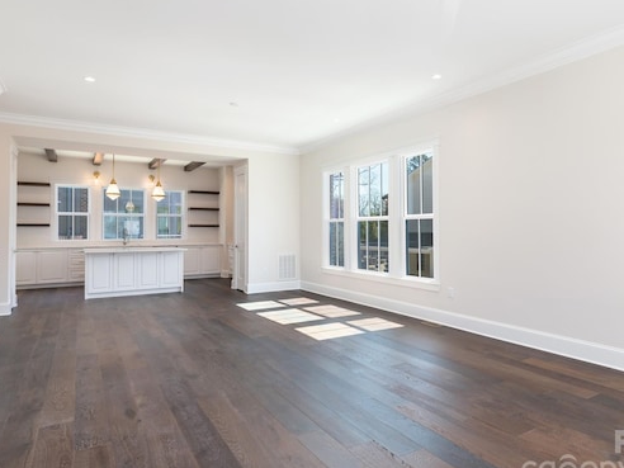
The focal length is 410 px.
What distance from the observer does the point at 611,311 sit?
127 inches

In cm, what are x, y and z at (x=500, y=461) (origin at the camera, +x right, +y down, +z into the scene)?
(92, 111, 195)

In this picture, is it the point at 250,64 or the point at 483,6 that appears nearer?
the point at 483,6

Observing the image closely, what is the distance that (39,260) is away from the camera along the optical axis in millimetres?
9068

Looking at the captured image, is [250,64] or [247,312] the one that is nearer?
[250,64]

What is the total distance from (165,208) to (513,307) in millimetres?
8871

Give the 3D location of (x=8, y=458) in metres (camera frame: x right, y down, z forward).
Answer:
(-1.50, 1.11, 2.15)

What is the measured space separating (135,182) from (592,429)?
10.2 meters

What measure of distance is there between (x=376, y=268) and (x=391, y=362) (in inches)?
108

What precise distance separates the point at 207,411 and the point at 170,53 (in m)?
3.05

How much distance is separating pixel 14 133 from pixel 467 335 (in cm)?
645

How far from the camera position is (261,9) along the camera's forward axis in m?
3.02

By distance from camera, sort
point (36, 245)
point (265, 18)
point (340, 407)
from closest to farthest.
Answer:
point (340, 407) → point (265, 18) → point (36, 245)

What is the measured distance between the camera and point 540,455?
1981mm

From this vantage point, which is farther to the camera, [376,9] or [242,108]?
[242,108]

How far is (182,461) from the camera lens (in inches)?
81.5

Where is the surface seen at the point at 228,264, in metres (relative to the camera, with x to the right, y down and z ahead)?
(-2.12, 0.79, 10.82)

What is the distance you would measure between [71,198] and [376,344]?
854cm

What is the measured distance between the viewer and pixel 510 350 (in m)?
3.74

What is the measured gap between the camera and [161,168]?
1059 cm

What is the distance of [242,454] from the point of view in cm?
211

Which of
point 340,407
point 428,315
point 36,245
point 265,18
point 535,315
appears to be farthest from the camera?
point 36,245

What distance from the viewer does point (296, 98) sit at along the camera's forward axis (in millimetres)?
4966
